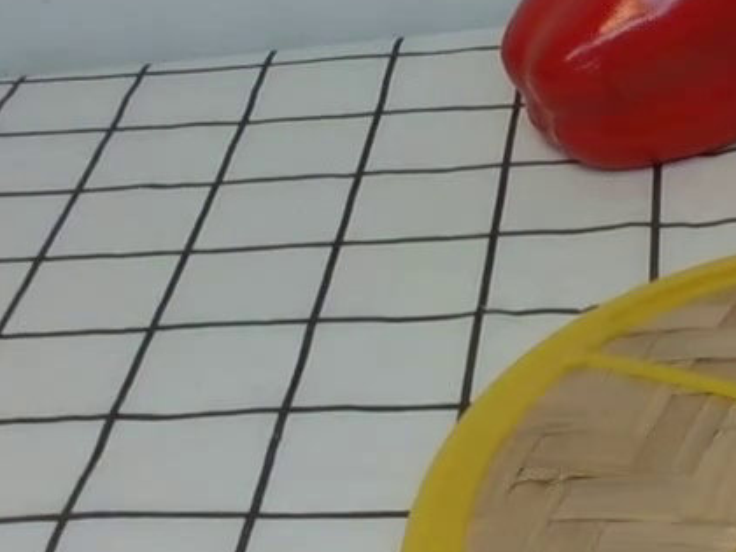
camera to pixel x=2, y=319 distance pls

Estimated at 0.462 metres.

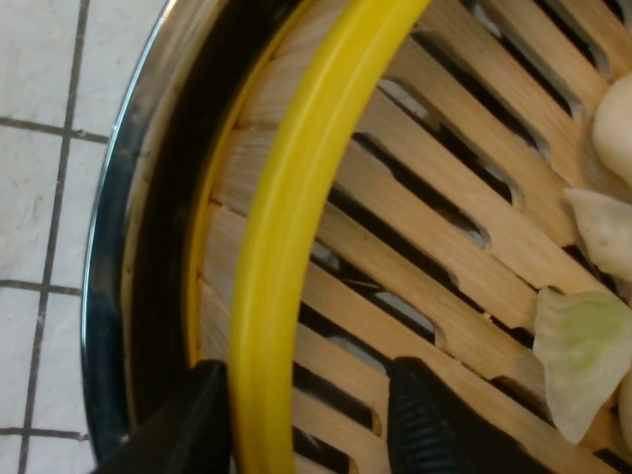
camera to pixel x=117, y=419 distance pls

Estimated at 0.123 metres.

